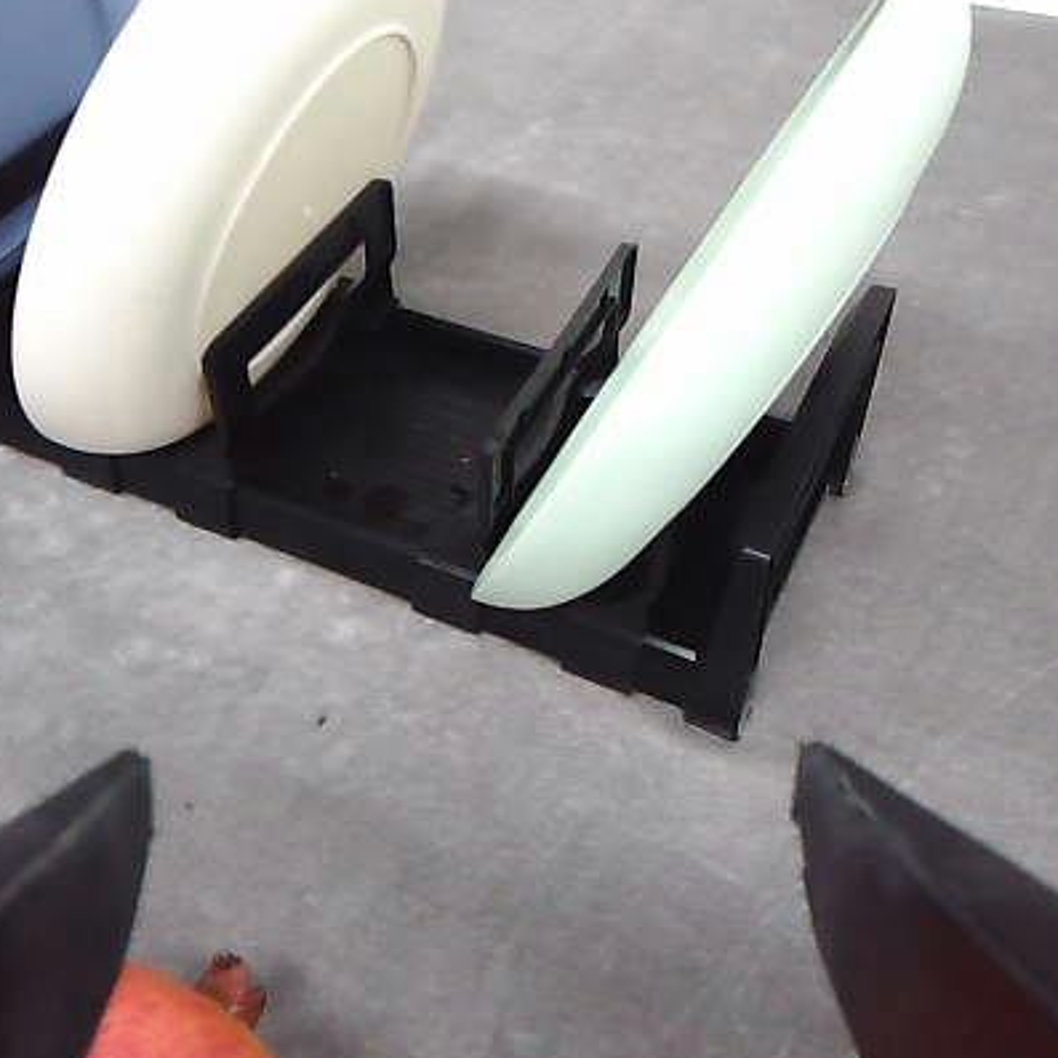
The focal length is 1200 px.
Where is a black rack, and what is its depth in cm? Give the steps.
Location: (382, 459)
Endpoints: (248, 537), (387, 185)
Size in the image = √((387 - 248)² + (537 - 185)²) = 378 px
Real size ≈ 12.9 cm
Distance = focal length · real size / size in the image = 1200 · 12.9 / 378 = 41.0 cm
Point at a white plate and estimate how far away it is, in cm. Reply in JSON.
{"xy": [755, 299], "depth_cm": 23.1}
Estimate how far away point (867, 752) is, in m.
0.34
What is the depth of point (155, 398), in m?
0.35
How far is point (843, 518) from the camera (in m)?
0.40
